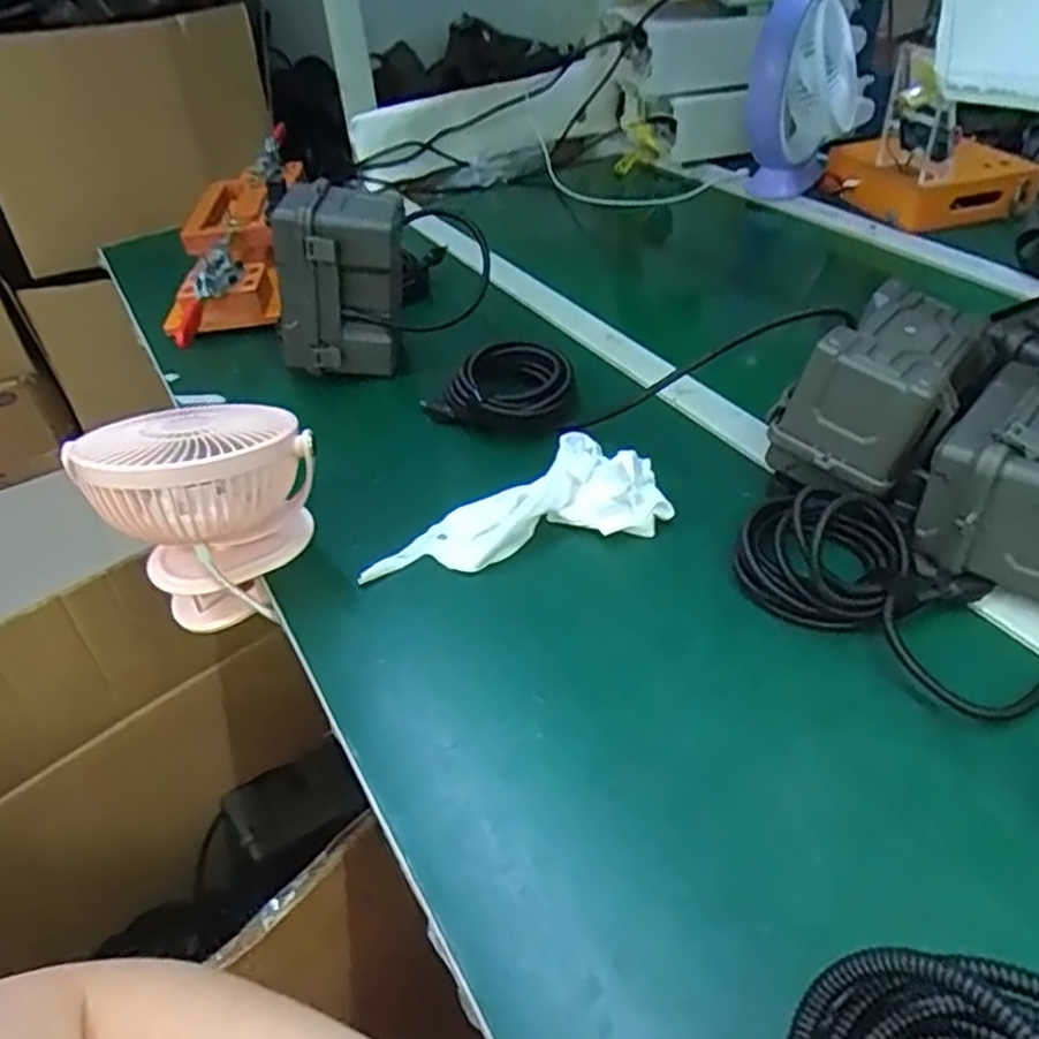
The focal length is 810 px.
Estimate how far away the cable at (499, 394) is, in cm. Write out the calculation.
Edge pixels: (423, 403), (571, 413)
Real size: about 13.7 cm
Apparent size = sqrt((571 - 423)^2 + (413 - 403)^2) = 148 px
Distance = focal length * real size / apparent size = 810 * 13.7 / 148 = 75.0 cm
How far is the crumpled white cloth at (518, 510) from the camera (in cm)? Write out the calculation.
Edge pixels: (361, 573), (675, 508)
Real size: about 24.9 cm
Apparent size = sqrt((675 - 361)^2 + (573 - 508)^2) = 321 px
Distance = focal length * real size / apparent size = 810 * 24.9 / 321 = 62.8 cm
